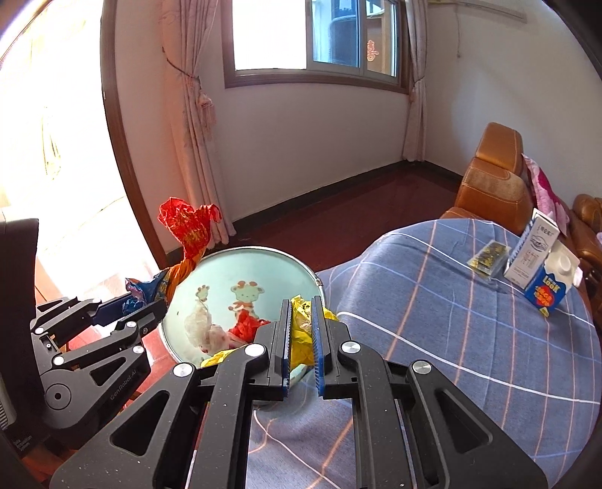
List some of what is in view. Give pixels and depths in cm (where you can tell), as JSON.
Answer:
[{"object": "crumpled yellow wrapper", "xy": [301, 339], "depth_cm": 10.8}, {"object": "blue plaid cloth", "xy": [452, 320], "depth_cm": 23.9}, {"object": "blue carton", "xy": [553, 286]}, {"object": "red wrapper", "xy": [188, 226], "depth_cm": 20.5}, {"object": "dark flat packet", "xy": [489, 254], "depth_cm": 30.5}, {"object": "white milk carton", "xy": [534, 245]}]

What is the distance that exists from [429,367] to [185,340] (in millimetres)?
317

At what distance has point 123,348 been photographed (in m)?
0.10

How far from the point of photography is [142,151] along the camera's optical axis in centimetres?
77.6

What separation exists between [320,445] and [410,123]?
2.56 m

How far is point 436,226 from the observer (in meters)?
0.38

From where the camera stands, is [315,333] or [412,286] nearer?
[315,333]

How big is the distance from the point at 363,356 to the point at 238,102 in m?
1.20

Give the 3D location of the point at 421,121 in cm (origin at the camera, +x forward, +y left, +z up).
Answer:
(189.3, -128.1, 129.0)

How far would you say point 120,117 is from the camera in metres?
0.63

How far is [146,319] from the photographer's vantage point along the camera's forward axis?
0.460 ft

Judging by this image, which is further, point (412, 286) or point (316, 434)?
point (412, 286)

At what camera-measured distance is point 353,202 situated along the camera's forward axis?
174.9 centimetres

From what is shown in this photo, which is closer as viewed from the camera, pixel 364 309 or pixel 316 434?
pixel 316 434

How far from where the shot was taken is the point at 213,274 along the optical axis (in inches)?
14.35

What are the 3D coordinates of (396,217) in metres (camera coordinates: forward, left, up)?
(1.591, -0.724, 0.211)

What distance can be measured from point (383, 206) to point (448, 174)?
1.20 metres

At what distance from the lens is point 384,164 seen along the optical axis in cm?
205.6
